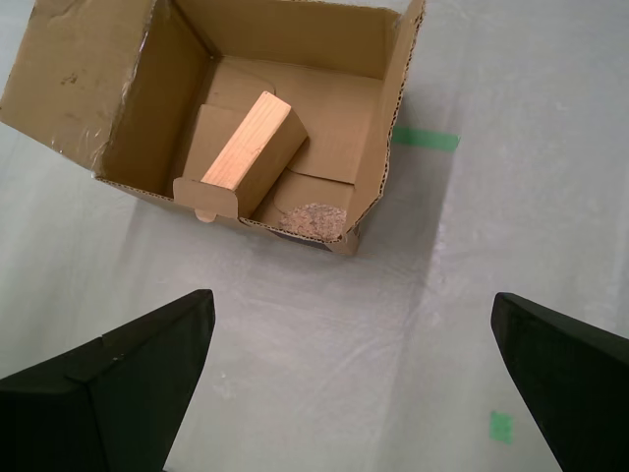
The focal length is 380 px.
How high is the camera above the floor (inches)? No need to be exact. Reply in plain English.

The camera is at 15 inches.

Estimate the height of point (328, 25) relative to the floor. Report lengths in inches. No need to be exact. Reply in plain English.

It's 3 inches up.

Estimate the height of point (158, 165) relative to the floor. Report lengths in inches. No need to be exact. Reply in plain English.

Its height is 1 inch.

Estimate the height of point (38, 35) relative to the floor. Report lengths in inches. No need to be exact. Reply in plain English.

Its height is 6 inches.

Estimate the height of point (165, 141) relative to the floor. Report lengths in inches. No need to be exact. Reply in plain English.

Its height is 1 inch.

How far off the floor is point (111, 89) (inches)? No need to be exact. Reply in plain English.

Its height is 5 inches.

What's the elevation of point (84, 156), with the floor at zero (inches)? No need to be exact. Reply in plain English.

It's 5 inches up.

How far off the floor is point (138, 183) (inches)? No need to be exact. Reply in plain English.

It's 2 inches up.

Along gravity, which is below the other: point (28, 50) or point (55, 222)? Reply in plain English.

Point (55, 222) is lower.

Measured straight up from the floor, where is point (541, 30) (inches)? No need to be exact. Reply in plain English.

Its height is 0 inches.

